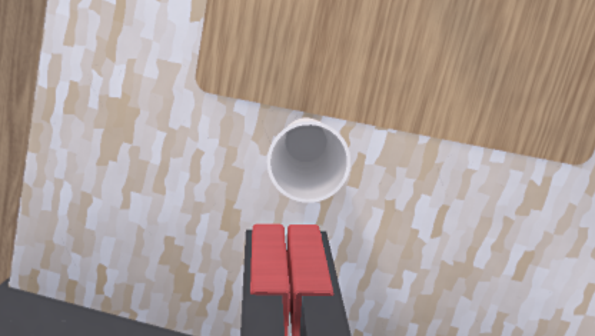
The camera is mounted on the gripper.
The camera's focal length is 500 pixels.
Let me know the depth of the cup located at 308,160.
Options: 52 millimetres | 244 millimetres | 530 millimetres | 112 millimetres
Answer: 530 millimetres
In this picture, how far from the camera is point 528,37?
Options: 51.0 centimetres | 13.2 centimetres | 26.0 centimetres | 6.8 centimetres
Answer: 51.0 centimetres
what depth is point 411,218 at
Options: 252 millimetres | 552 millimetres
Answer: 552 millimetres
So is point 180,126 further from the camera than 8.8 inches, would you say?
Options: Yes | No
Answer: Yes
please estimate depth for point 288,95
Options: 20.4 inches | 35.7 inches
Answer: 20.4 inches
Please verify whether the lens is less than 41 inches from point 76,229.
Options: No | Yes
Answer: Yes
